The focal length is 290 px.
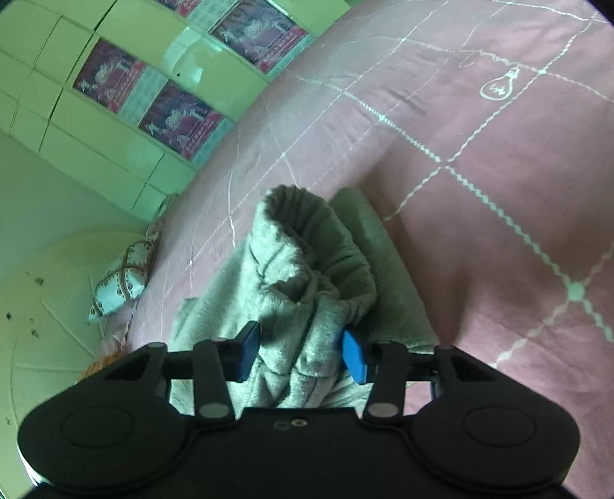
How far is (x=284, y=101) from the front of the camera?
70.3 centimetres

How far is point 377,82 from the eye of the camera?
0.374 m

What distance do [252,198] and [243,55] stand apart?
1.434 meters

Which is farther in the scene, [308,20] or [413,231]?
[308,20]

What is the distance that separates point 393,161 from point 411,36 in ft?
1.041

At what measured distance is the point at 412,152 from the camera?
254mm

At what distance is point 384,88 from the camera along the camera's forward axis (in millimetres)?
352

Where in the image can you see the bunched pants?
(303, 276)

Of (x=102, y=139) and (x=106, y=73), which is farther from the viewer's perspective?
(x=102, y=139)

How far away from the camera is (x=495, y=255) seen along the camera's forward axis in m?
0.147

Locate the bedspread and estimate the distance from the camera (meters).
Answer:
(500, 191), 0.165 meters

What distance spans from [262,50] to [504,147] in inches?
67.19

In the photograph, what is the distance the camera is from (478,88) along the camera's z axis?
221mm

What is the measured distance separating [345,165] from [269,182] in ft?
0.584

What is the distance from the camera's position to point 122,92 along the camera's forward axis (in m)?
1.327

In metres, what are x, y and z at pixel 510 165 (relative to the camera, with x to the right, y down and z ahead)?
(0.150, -0.064, 0.167)

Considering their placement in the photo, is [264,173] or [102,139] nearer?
[264,173]

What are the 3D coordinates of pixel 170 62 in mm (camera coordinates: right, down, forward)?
(-806, -1135, 1313)

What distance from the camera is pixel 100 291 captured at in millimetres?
935
